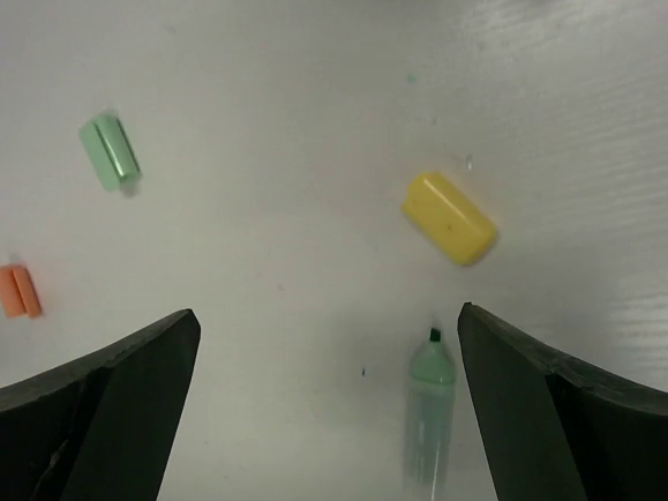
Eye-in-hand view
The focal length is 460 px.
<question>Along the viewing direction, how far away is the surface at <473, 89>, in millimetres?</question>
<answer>Depth: 197 mm.</answer>
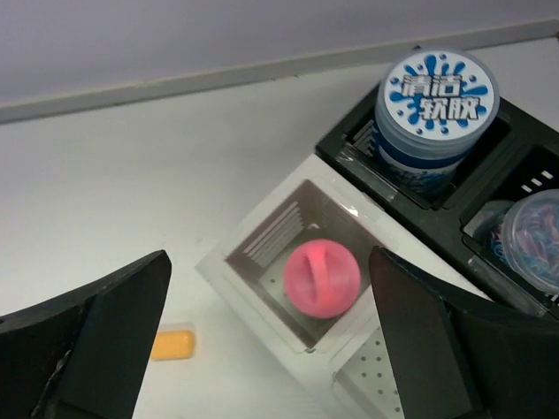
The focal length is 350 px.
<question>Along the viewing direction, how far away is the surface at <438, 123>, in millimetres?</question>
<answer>Depth: 187 mm.</answer>
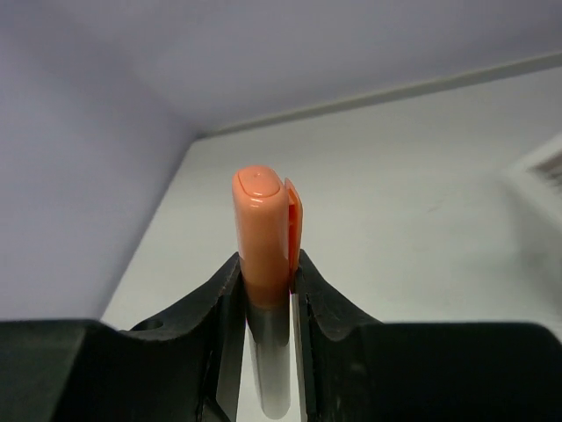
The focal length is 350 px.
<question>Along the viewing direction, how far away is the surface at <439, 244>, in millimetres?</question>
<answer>Depth: 380 mm.</answer>
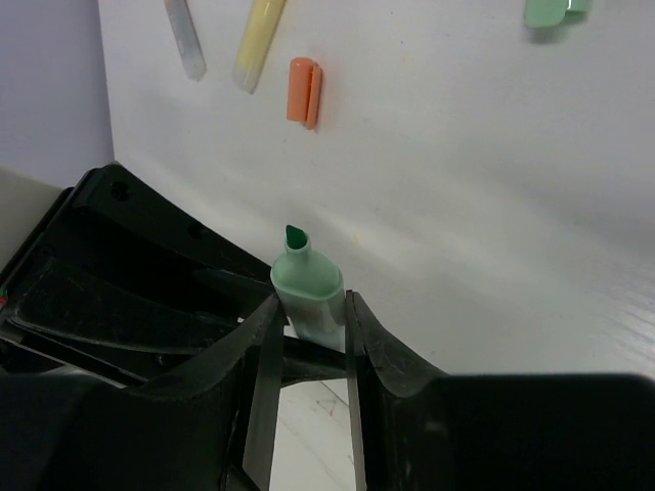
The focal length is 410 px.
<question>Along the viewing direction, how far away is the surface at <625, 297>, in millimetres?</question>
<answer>Depth: 167 mm.</answer>
